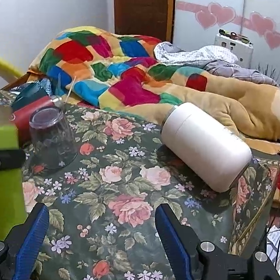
**Question:** i need the depth for the floral-covered table near 125,202
Use millimetres. Answer in a sentence.
**Answer:** The camera's distance to the floral-covered table near 125,202 comes out to 269 mm.

**Question:** Tell me the distance from the viewpoint to pixel 12,253. Use millimetres. Answer in a sentence.
**Answer:** The estimated depth of pixel 12,253 from the camera is 57 mm.

**Question:** Please compute the straight-line distance between the white tumbler near 205,147 and the floral-covered table near 125,202. Use millimetres. Answer in a sentence.
**Answer:** Going straight from the white tumbler near 205,147 to the floral-covered table near 125,202 covers 136 mm.

**Question:** the white tumbler near 205,147 vs pixel 87,248, which is further away
Answer in a sentence.
**Answer:** Between the white tumbler near 205,147 and pixel 87,248, the object deeper in the scene is the white tumbler near 205,147.

